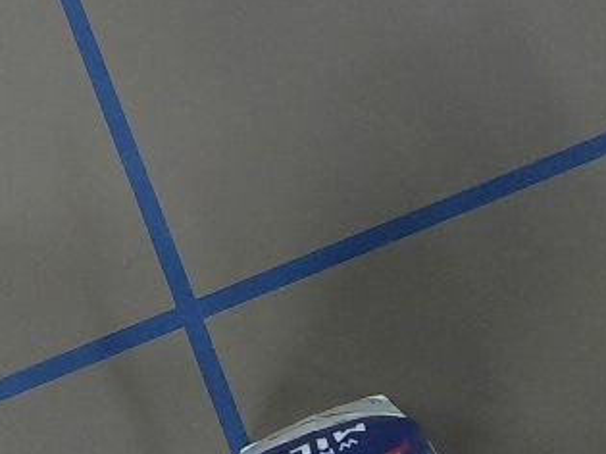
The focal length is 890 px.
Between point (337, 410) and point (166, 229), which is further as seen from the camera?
point (166, 229)

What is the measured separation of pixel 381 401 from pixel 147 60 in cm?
20.2

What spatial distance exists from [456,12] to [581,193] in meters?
0.11

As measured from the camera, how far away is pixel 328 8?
0.45 meters

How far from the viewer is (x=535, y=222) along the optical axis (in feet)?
1.44

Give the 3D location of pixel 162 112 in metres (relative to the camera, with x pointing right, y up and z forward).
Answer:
(-0.071, 0.058, 0.446)

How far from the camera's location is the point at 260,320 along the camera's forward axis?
0.43 meters

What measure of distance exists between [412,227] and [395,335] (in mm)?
52

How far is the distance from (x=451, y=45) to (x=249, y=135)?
110mm

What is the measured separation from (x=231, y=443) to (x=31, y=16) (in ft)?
0.78

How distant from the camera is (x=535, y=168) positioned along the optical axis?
1.448ft

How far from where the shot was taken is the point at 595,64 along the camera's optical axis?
17.65 inches

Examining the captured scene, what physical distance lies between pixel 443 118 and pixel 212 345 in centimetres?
15.7

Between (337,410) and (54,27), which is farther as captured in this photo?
(54,27)

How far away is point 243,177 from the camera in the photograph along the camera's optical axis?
44.1 cm

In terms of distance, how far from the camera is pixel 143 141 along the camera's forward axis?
1.456 ft

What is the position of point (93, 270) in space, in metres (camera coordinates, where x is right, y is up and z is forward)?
(-0.103, -0.021, 0.435)

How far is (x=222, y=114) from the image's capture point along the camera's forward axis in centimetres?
44.5

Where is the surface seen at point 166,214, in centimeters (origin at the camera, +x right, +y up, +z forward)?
(-6.7, 0.6, 43.9)

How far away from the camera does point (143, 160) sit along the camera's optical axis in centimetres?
44.3

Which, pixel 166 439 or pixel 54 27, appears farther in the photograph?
pixel 54 27
